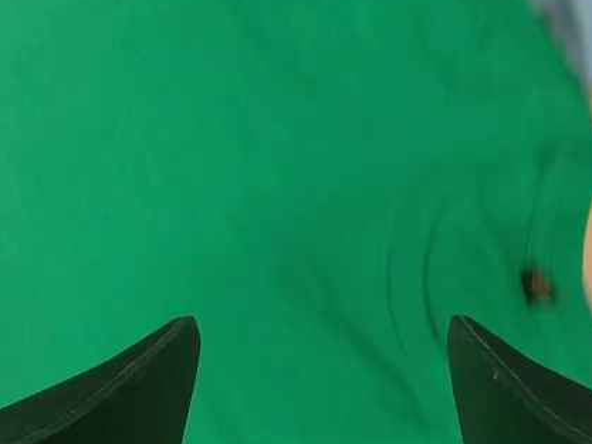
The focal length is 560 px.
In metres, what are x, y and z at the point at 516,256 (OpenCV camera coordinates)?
(0.107, 0.016, 0.261)

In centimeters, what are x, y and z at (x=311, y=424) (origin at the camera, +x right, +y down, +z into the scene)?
(0.9, 11.2, 30.0)

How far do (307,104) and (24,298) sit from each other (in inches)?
8.24

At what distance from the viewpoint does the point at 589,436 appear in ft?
0.219

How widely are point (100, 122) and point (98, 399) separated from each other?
0.256 metres

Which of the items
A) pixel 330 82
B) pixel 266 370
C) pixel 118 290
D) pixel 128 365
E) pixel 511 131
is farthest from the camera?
pixel 118 290

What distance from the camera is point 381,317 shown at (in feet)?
0.930

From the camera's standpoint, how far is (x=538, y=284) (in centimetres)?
25.9

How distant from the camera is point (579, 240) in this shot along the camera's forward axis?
25.2 centimetres

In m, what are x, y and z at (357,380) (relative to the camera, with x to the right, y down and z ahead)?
(0.033, 0.085, 0.290)

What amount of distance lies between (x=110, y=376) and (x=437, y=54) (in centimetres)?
21.9

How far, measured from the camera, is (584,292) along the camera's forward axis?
0.829 feet

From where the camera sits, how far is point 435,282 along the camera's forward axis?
10.77 inches

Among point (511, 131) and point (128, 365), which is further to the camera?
point (511, 131)

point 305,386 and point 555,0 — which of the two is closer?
point 555,0

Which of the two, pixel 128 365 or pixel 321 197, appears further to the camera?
pixel 321 197

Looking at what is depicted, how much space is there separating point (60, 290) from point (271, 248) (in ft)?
0.446

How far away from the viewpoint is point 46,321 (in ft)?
1.128

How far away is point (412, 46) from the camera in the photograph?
0.267 m

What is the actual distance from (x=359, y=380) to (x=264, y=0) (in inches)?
7.92

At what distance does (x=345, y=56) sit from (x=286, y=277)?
0.381ft

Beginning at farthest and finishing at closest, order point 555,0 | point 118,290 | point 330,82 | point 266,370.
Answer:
point 118,290, point 266,370, point 330,82, point 555,0

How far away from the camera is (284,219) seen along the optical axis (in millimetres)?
294
